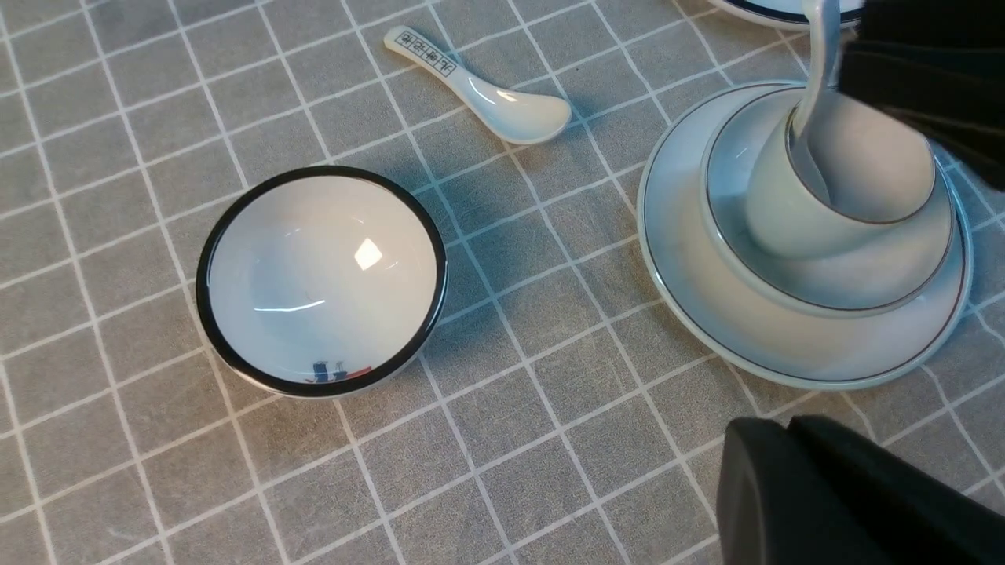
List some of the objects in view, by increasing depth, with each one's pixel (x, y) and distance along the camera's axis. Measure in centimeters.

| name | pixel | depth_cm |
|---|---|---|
| white ceramic spoon | [800, 147] | 32.3 |
| white ceramic cup | [878, 172] | 33.6 |
| white shallow bowl | [319, 281] | 35.3 |
| white shallow bowl | [889, 271] | 35.4 |
| white plate | [768, 340] | 36.5 |
| white ceramic spoon | [517, 118] | 40.7 |

